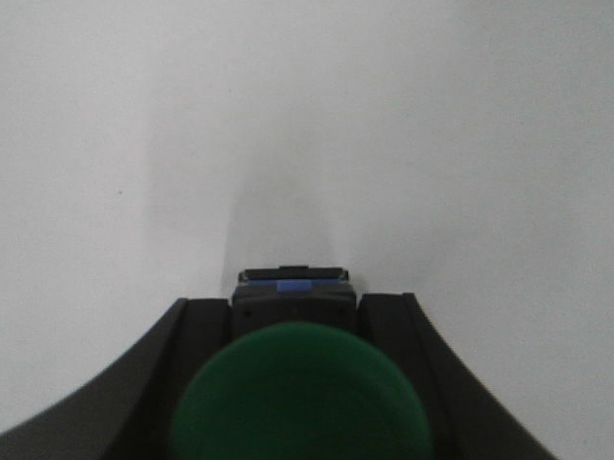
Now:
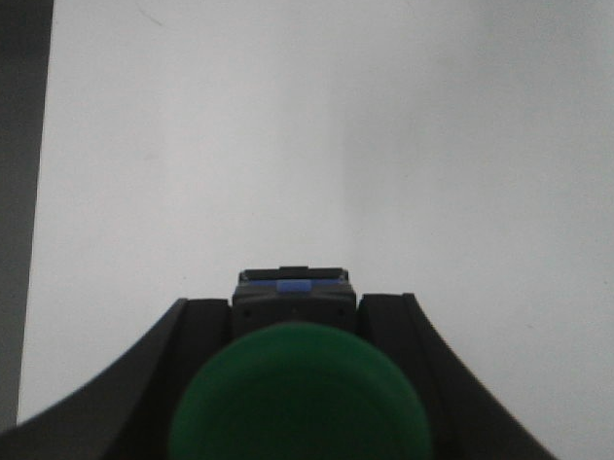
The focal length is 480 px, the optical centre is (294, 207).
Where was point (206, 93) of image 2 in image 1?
out of view
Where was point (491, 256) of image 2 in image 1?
[607, 148]
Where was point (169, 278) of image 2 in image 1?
[97, 186]
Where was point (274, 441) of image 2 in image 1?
on the gripper
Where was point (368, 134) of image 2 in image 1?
out of view
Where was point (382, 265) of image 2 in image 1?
[433, 164]
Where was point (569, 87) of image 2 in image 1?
out of view
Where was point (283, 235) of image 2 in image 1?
[276, 118]
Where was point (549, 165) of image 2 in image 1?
out of view
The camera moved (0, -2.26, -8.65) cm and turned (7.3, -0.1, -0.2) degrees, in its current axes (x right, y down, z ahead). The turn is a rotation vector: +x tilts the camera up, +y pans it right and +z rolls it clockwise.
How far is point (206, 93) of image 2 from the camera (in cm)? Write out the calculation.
In image 1: out of view, so can't triangulate
Depth by eye ≈ 24.7 cm
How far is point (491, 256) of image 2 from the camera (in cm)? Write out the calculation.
In image 1: (607, 148)
Lens distortion: small
Corrected for the turn = (607, 148) rotated by (-7.3, 0.1, 0.2) degrees = (606, 211)
Shift in x = 606 - 491 = 115 px
Pixels from centre = 606 - 294 = 312 px
Depth = (focal length × move right - pixels from centre × move ahead) / shift = (480 × 0 - 312 × (-8.65)) / 115 = (0 - (-2698.8)) / 115 = 2698.8 / 115 = 23.5 cm
